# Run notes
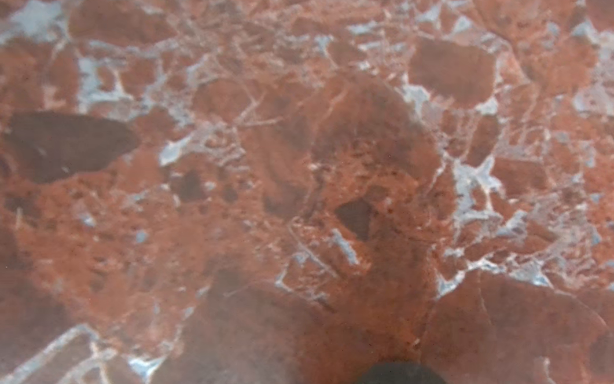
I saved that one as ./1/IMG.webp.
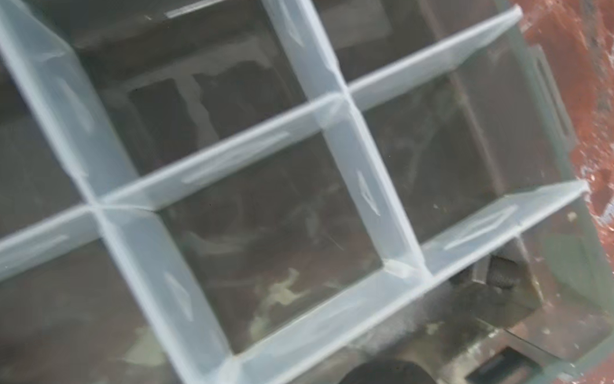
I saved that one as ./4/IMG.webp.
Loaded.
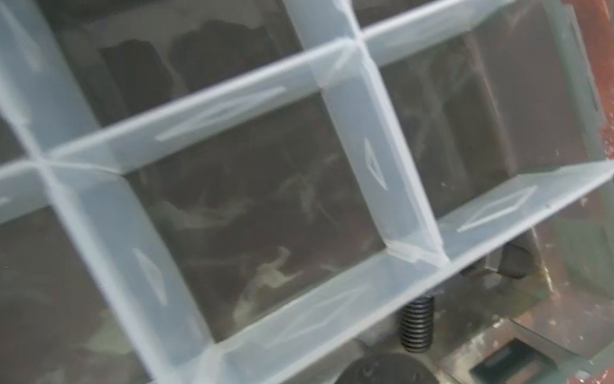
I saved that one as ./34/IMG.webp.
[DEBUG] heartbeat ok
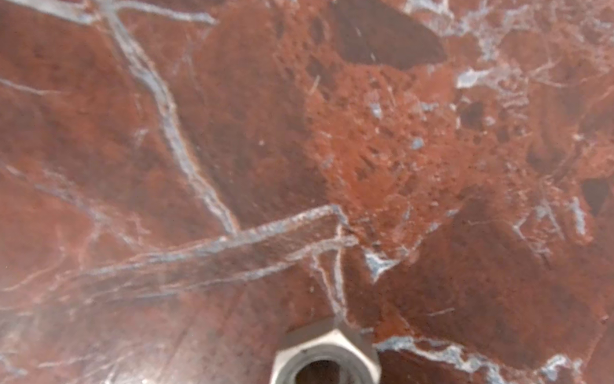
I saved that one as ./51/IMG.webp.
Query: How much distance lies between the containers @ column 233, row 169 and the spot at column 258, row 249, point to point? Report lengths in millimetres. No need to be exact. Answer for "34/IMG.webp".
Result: 29 mm
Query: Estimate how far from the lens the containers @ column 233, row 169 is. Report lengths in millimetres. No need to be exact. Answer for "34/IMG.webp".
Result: 153 mm
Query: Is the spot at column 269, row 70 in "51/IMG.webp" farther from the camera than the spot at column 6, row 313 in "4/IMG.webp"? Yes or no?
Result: no
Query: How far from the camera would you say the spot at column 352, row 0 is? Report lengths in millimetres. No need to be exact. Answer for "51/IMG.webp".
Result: 94 mm
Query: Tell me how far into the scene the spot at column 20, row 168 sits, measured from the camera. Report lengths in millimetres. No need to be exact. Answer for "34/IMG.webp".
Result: 94 mm
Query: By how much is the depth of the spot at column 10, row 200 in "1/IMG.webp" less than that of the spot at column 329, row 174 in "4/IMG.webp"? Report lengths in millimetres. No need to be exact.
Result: 69 mm
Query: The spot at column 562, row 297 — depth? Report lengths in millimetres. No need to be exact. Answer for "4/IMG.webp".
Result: 166 mm
